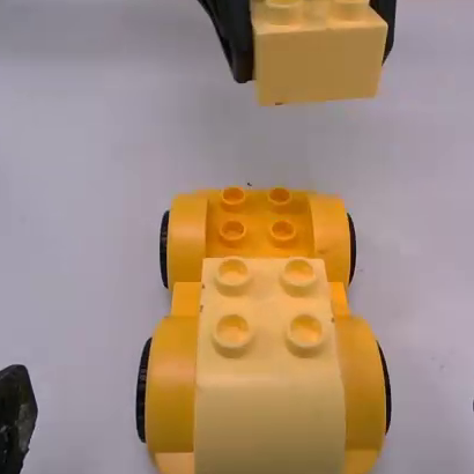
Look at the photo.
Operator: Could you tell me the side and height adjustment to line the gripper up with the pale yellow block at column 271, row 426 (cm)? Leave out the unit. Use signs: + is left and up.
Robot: [-0.3, -0.7]
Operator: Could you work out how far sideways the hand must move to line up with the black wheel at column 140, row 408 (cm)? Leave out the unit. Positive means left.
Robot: 2.7
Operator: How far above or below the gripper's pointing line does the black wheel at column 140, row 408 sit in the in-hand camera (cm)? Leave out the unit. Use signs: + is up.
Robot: -1.2
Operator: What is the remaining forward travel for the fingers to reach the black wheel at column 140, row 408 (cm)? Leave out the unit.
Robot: 0.5
